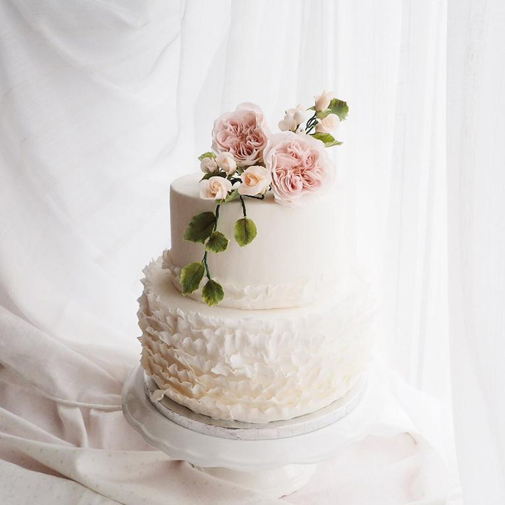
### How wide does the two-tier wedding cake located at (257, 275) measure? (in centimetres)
21.4 cm

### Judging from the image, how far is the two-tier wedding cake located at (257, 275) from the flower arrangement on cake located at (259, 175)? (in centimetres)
They're about 10.4 cm apart.

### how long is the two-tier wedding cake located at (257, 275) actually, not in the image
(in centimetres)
around 30.8 cm

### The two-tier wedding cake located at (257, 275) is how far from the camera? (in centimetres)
104.1 cm from the camera.

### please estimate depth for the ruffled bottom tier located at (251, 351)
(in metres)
Roughly 1.020 m.

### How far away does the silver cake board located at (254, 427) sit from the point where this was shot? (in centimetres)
Maybe 104.6 cm.

